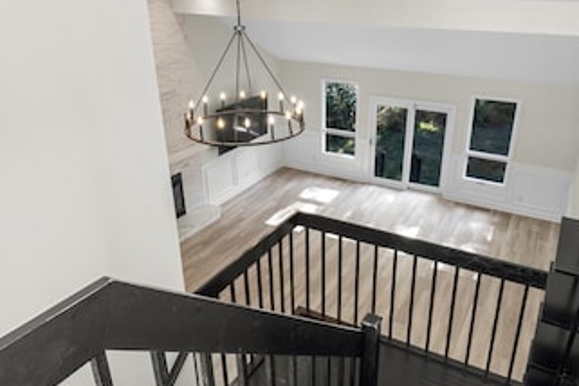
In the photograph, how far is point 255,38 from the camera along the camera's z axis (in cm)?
793

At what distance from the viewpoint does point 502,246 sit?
6735 millimetres

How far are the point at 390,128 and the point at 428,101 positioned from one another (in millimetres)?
867

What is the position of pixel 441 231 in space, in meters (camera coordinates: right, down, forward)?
(2.33, 0.58, 7.16)

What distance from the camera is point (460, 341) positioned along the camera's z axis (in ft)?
15.7

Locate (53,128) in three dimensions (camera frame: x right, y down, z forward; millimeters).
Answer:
(-674, -188, 1457)

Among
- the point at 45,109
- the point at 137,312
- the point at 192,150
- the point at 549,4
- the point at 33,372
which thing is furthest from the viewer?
the point at 192,150

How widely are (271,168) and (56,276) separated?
7.92 m

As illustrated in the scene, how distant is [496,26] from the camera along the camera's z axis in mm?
4397

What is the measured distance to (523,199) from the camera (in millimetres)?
7477

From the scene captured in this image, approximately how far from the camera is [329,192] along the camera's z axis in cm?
861

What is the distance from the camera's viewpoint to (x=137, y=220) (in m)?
1.84

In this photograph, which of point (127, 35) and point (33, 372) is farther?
point (127, 35)

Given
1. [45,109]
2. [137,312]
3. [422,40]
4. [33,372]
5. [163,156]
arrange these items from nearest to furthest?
[33,372] → [137,312] → [45,109] → [163,156] → [422,40]

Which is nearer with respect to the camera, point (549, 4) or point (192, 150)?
point (549, 4)

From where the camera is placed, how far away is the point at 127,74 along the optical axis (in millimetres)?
1666

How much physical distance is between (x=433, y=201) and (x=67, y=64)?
7.40 metres

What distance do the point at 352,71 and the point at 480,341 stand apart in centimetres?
523

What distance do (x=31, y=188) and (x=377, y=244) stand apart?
1780 mm

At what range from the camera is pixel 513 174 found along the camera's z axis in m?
7.48

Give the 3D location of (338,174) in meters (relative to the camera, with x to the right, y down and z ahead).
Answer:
(0.97, -0.38, 9.16)

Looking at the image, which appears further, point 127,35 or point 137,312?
point 127,35

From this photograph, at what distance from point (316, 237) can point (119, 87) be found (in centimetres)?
521
